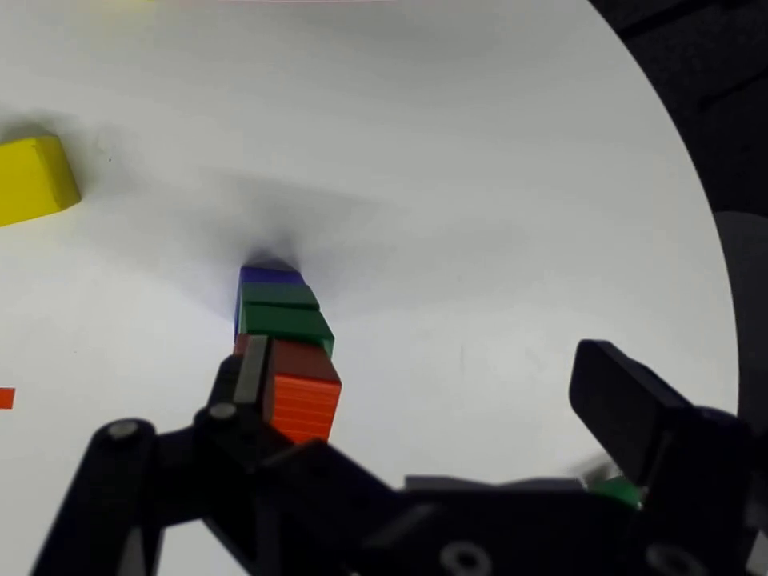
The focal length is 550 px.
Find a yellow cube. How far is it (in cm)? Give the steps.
Location: (16, 170)
Opposite edges: (11, 143), (30, 219)
Span in pixels = sqrt((30 - 11)^2 + (219 - 143)^2) = 78 px
Physical span: about 4.9 cm
Depth = focal length * physical span / span in pixels = 550 * 4.9 / 78 = 34.6 cm
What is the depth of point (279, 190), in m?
0.429
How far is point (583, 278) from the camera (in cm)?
48.8
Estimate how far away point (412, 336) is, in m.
0.478
